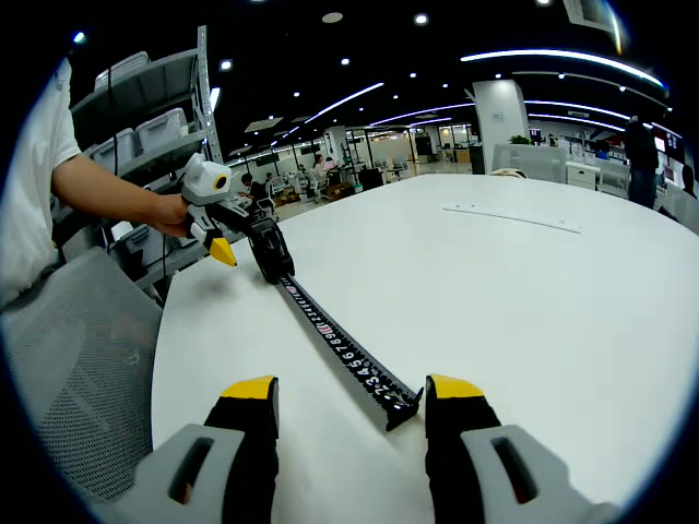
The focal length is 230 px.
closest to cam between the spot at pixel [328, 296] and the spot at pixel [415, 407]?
The spot at pixel [415, 407], I think.
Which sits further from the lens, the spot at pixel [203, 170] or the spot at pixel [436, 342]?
That would be the spot at pixel [203, 170].
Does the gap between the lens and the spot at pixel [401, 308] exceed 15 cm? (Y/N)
Y.
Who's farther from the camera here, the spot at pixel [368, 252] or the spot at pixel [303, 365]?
I'd go with the spot at pixel [368, 252].
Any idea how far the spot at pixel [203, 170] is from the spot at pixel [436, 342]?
~38.5 cm
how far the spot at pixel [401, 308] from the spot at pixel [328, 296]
That's roughly 8.7 cm.
